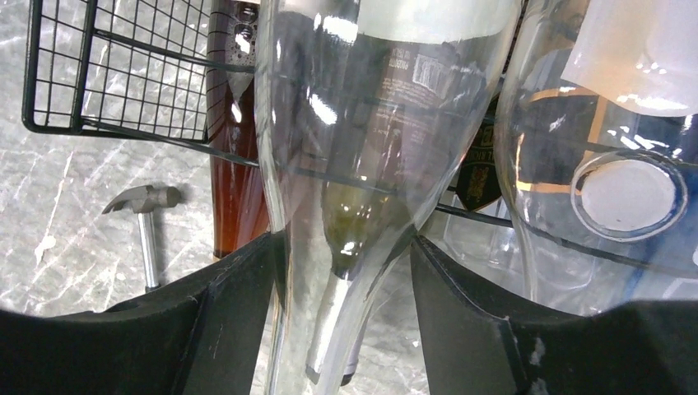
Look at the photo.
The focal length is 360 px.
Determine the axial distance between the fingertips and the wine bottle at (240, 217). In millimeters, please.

approximately 59 mm

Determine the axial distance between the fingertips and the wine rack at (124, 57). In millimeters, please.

approximately 198 mm

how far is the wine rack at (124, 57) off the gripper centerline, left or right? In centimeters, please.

left: 18.9 cm

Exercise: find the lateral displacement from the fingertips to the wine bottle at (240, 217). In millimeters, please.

left: 70 mm

